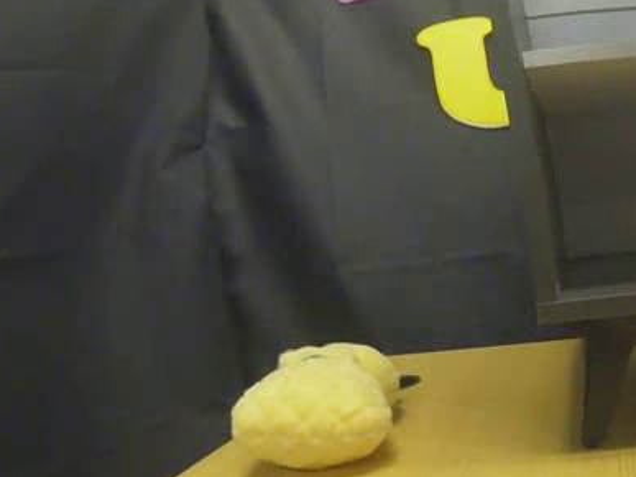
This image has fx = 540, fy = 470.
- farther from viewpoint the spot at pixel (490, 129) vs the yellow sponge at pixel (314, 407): spot at pixel (490, 129)
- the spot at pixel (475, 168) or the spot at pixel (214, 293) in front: spot at pixel (475, 168)
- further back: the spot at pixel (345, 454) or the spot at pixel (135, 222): spot at pixel (135, 222)
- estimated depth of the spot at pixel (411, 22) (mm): 956
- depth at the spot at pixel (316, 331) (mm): 968
